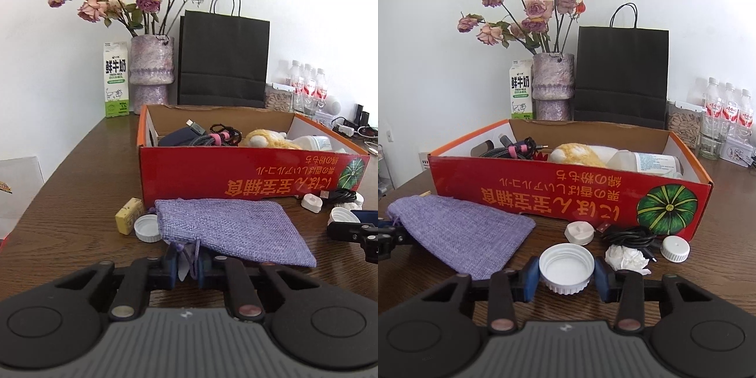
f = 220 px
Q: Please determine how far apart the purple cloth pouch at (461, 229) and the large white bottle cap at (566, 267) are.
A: 11.8 centimetres
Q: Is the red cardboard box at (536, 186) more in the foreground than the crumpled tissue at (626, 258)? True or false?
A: false
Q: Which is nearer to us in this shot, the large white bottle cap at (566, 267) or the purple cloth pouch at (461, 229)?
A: the large white bottle cap
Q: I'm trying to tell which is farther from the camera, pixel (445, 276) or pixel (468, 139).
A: pixel (468, 139)
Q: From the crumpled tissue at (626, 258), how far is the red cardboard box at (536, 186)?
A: 10.7 centimetres
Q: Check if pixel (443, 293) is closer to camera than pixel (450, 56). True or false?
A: true
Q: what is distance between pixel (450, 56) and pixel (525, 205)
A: 92.9 centimetres
